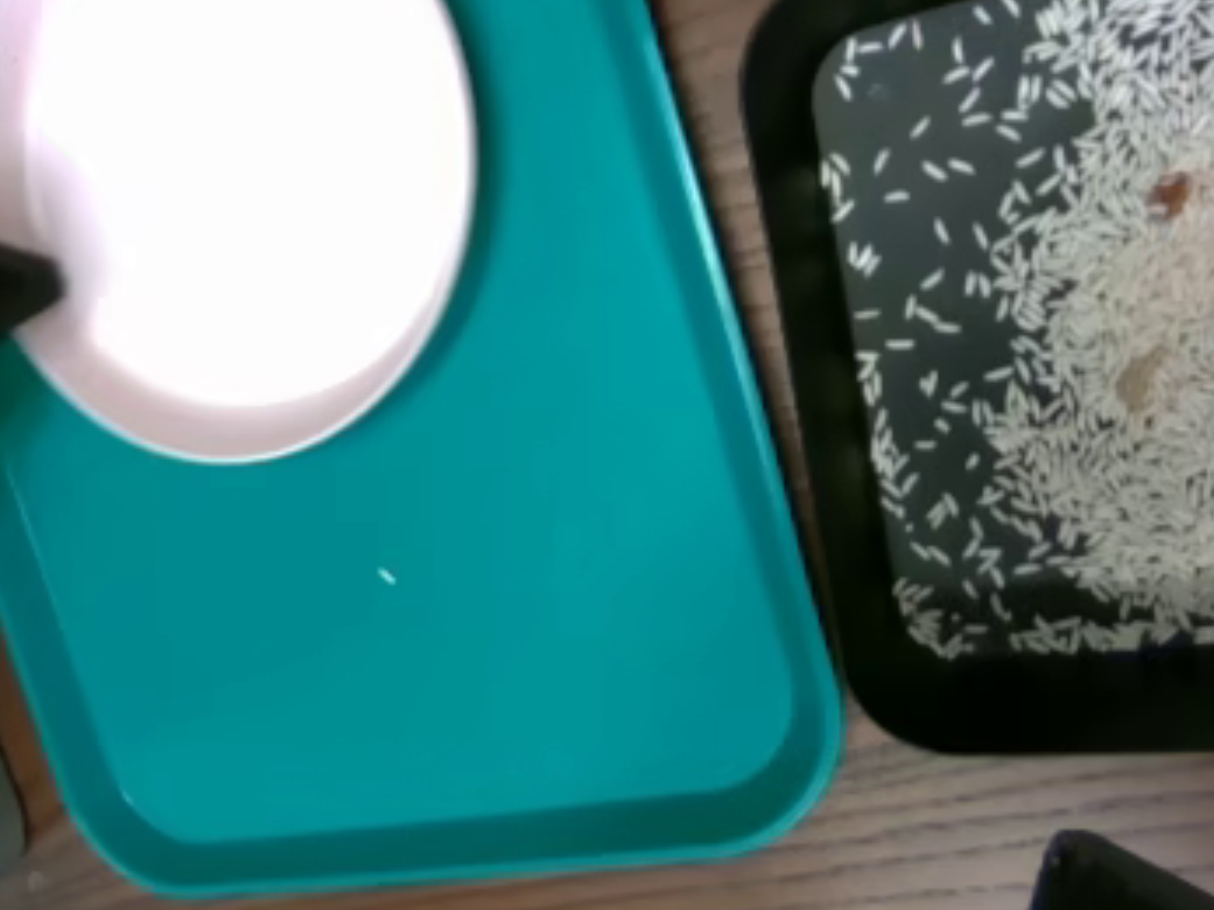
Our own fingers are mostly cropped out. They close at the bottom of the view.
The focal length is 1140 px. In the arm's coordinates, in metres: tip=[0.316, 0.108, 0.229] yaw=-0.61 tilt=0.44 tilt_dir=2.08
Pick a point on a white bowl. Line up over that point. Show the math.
White bowl: at (215, 78)
Where the gripper would land: (825, 419)
Error right in the picture ≈ -0.193 m
Error up in the picture ≈ 0.092 m
Picture right, in the arm's axes = (cos(yaw), sin(yaw)) = (cos(-0.61), sin(-0.61)) = (0.820, -0.573)
Picture up, in the arm's axes = (-sin(yaw), cos(yaw)) = (0.573, 0.820)
Move = error right · picture right + error up · picture up = -0.193 · (0.820, -0.573) + 0.092 · (0.573, 0.820) = (-0.106, 0.186) m
New position = tip + move = (0.316, 0.108) + (-0.106, 0.186) = (0.210, 0.294) m
Distance to move = √((-0.106)² + 0.186²) = 0.214 m
Lined up before moving (within 0.02 m)? 0.214 ≥ 0.02, so no
